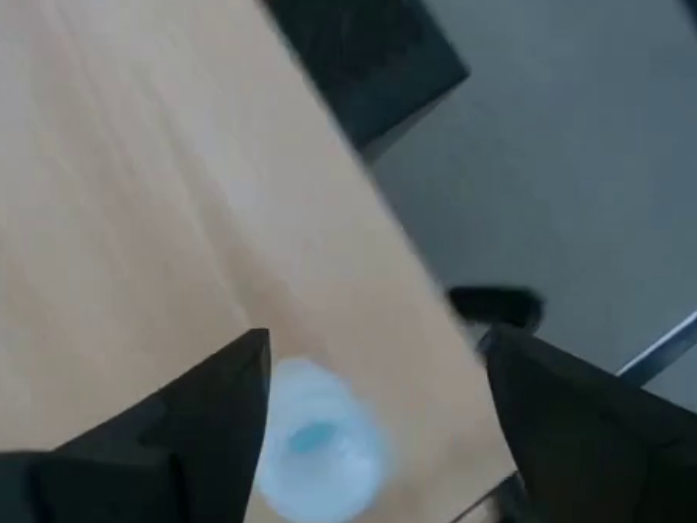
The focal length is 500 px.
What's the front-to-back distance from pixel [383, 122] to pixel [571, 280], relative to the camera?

72.9 centimetres.

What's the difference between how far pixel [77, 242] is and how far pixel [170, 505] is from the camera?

10.3 centimetres.

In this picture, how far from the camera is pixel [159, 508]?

5.4 centimetres.

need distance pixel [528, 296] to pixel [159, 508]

30.5 centimetres.

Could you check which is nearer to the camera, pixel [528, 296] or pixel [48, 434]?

Pixel [48, 434].

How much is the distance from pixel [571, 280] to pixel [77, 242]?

130.9 centimetres.

